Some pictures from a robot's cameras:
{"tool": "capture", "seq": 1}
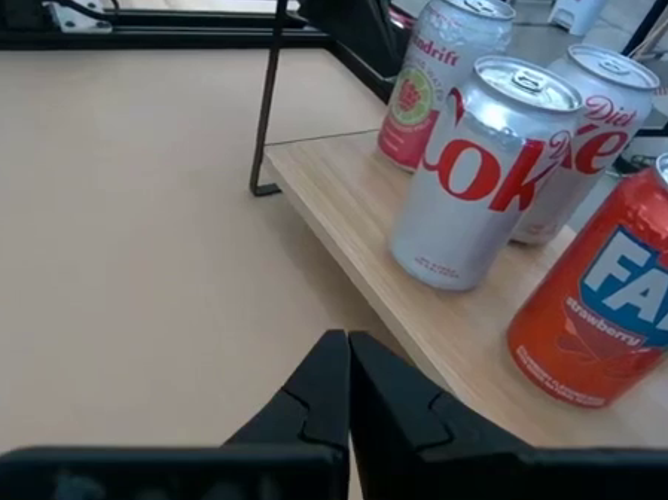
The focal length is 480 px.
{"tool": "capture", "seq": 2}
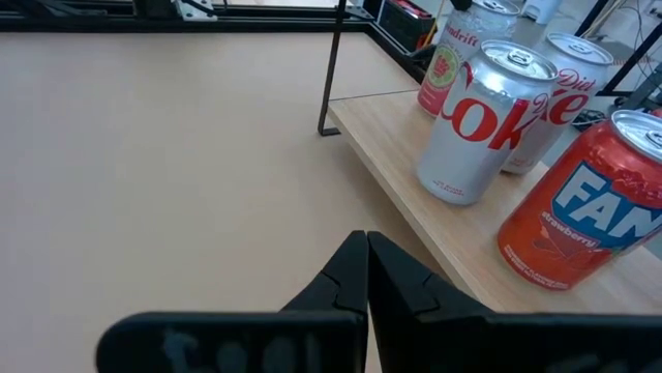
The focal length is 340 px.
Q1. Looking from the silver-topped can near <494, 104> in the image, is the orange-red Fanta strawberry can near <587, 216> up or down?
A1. down

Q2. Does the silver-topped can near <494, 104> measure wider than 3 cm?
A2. yep

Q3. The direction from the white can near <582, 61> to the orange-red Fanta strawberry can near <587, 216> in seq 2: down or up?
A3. down

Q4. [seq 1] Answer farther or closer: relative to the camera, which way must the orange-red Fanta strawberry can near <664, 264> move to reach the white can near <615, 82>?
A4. farther

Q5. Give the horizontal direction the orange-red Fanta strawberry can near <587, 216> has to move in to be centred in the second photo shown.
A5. left

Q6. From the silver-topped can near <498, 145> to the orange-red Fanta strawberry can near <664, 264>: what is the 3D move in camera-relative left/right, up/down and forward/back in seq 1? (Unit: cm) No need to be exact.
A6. 4 to the right; 6 down; 4 back

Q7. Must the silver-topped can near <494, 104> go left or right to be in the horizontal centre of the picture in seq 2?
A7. left

